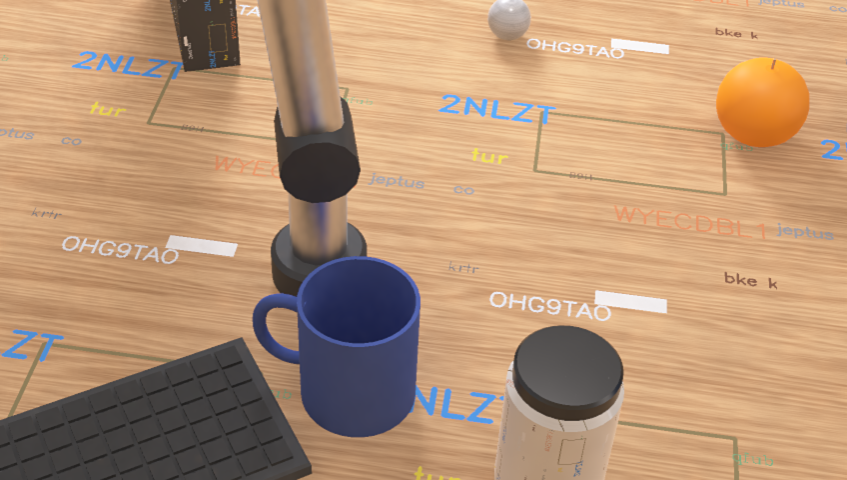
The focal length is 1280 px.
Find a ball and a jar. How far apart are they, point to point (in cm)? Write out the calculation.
Ball: at (508, 19), depth ≈ 124.0 cm
Jar: at (559, 407), depth ≈ 78.4 cm
Difference across the image ≈ 31.6 cm
Depth difference = 124.0 − 78.4 = 45.6 cm
Distance = √(difference across the image² + depth difference²) = √(31.6² + 45.6²) = 55.5 cm
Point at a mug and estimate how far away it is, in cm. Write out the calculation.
Pixel: (345, 371)
Edge pixels: (313, 270), (399, 423)
Size in the image = √((399 − 313)² + (423 − 270)²) = 176 px
True size ≈ 12.7 cm
Distance from the camera = focal length × true size ÷ size in the image = 1280 × 12.7 ÷ 176 = 92.4 cm
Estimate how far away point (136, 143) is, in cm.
113.7
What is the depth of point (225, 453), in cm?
88.1
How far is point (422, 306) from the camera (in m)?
1.01
